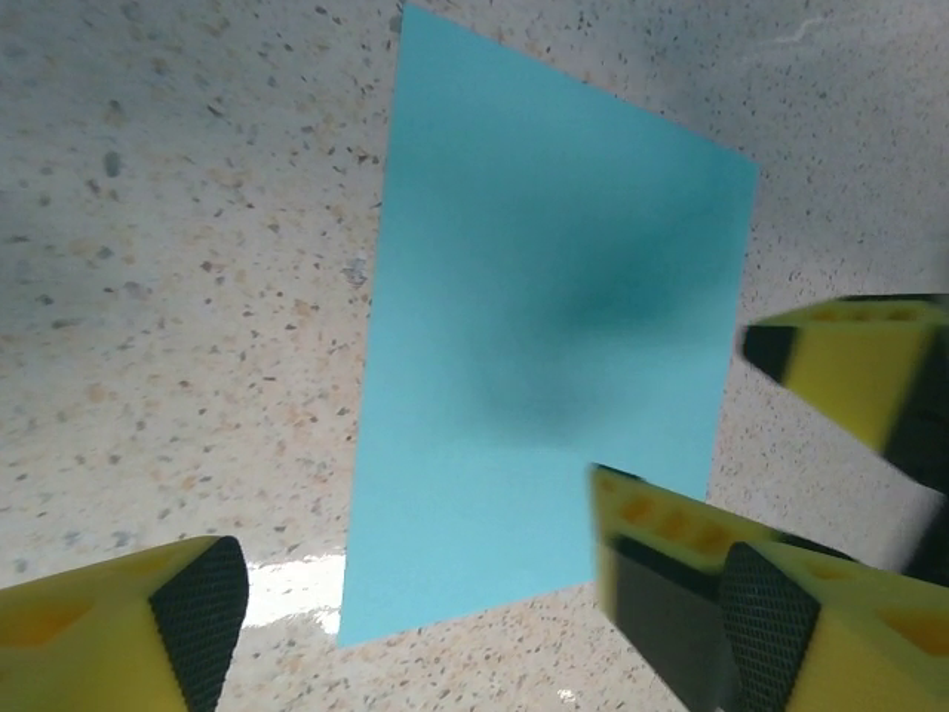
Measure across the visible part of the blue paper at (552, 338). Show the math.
Real size: about 19.5 cm
Opposite edges: (525, 596), (580, 83)
Apparent size = sqrt((580 - 525)^2 + (596 - 83)^2) = 516 px
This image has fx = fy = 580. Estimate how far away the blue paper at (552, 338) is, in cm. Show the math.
Distance from the camera = focal length * real size / apparent size = 580 * 19.5 / 516 = 21.9 cm
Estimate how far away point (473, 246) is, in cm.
19.0
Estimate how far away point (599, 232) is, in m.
0.223
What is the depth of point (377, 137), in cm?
16.5
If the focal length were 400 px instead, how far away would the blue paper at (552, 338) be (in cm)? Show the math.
Distance from the camera = focal length * real size / apparent size = 400 * 19.5 / 516 = 15.1 cm
